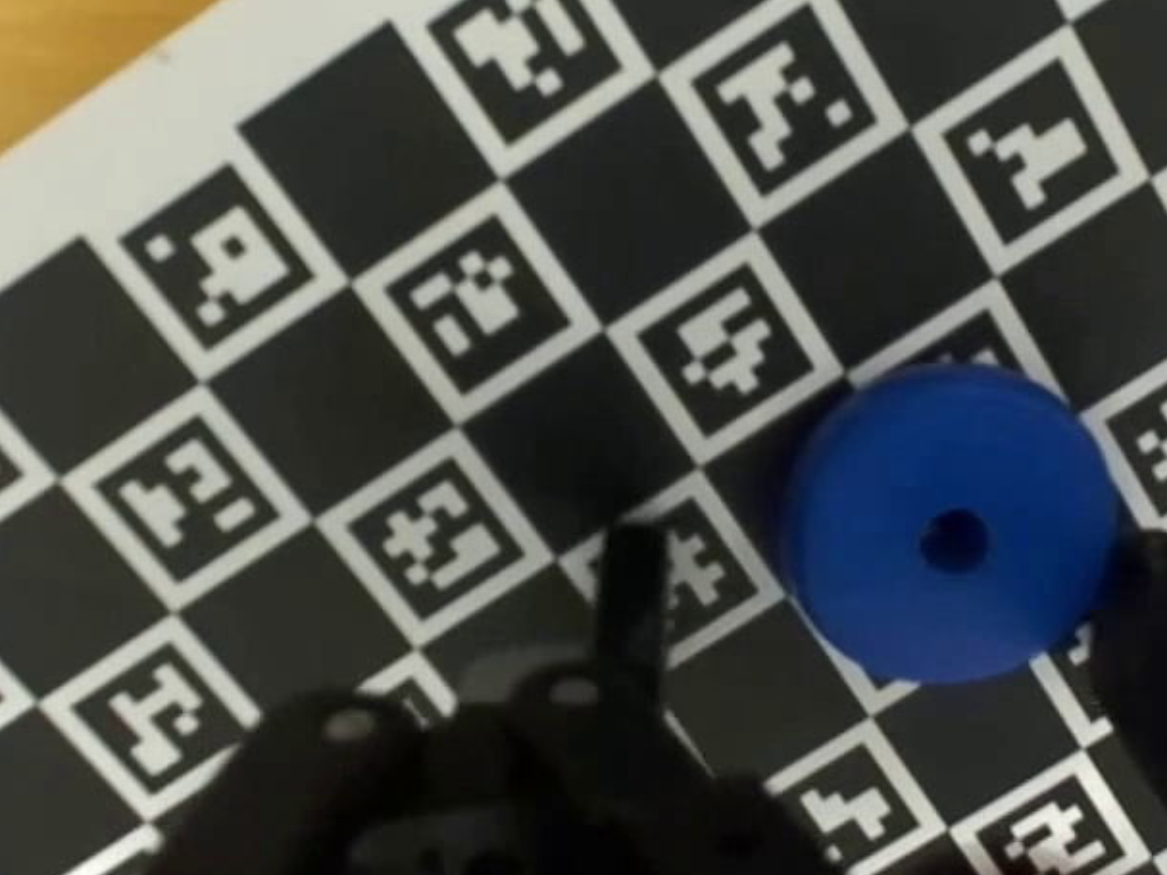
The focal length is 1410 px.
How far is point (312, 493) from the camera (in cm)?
16.2
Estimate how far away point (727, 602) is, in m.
0.17
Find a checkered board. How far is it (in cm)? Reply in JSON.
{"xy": [898, 41], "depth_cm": 15.1}
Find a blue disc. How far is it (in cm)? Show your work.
Location: (948, 508)
Endpoints: (785, 524), (1114, 524)
Size in the image = 1114 − 785 = 329 px
Real size ≈ 3.7 cm
Distance from the camera = focal length × real size ÷ size in the image = 1410 × 3.7 ÷ 329 = 15.9 cm
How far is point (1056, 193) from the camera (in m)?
0.16
